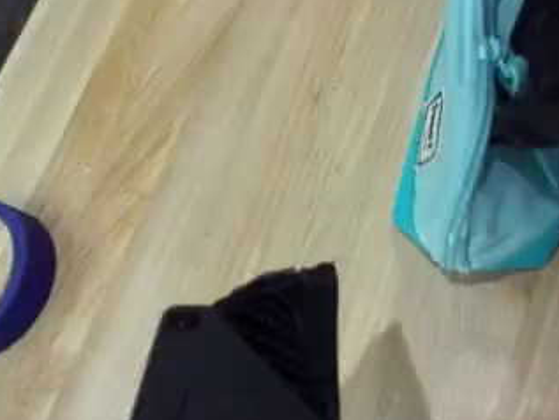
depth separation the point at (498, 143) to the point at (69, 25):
24.7 centimetres
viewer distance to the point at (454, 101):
24.4 centimetres
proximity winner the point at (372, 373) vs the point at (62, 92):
The point at (372, 373)
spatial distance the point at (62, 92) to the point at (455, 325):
31.5 centimetres
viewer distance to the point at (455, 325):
29.2 centimetres
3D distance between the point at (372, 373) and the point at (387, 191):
9.4 centimetres
